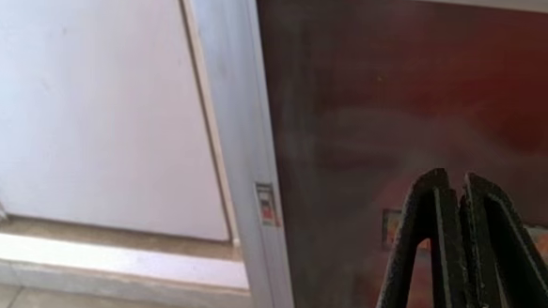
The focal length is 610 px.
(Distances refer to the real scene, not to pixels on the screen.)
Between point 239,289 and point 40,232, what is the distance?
16.89 inches

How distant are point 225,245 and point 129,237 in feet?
0.671

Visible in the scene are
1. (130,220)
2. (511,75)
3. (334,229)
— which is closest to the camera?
(511,75)

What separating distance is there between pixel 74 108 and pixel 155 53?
221 mm

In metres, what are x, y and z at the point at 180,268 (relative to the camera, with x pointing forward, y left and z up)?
(1.370, 0.194, -0.248)

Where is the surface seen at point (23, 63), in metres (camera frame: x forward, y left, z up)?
(1.141, 0.402, 0.146)

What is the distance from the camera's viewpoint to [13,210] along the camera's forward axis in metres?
1.425

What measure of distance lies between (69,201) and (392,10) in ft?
3.011

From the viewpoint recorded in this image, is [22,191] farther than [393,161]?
Yes

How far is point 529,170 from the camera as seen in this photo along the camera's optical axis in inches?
28.94

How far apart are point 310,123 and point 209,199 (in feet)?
1.662

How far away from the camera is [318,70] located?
0.730 metres

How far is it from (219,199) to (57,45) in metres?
0.380

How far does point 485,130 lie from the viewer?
0.716m

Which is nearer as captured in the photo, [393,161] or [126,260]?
[393,161]

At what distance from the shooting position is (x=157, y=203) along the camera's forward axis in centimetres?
129.3

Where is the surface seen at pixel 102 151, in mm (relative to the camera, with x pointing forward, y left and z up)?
(1231, 306, 0)

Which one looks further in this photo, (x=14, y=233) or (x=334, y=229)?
(x=14, y=233)

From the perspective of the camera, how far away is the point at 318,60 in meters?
0.721

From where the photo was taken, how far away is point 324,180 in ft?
2.764

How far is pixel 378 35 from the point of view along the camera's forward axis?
2.226ft

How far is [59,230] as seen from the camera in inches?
55.37

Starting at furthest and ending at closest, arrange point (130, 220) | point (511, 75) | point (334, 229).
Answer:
1. point (130, 220)
2. point (334, 229)
3. point (511, 75)
